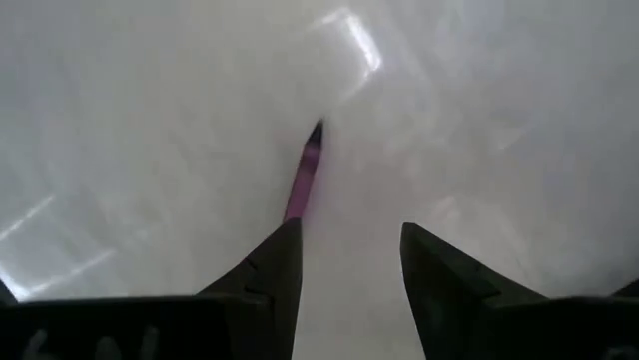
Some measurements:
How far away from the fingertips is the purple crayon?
~4.4 cm.
